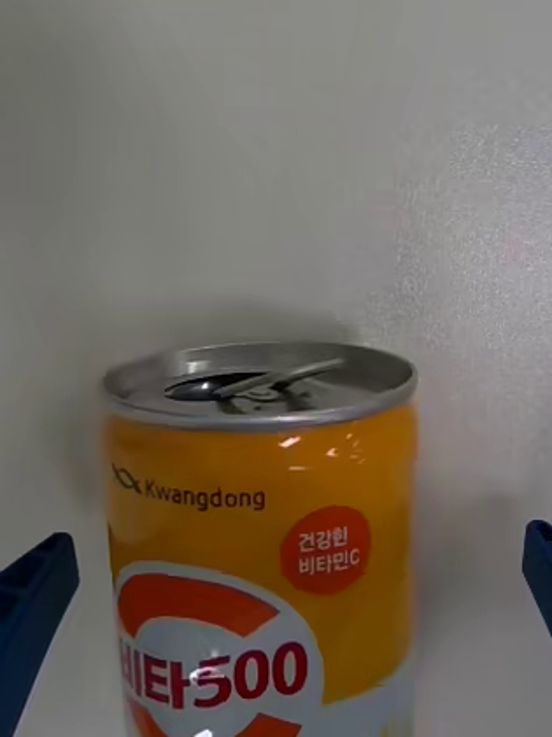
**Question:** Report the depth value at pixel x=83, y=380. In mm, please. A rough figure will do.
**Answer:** 145

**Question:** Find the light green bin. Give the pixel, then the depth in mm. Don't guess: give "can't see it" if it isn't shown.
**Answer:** can't see it

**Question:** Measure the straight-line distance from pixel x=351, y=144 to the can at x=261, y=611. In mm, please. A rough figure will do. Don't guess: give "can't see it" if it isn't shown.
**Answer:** 85

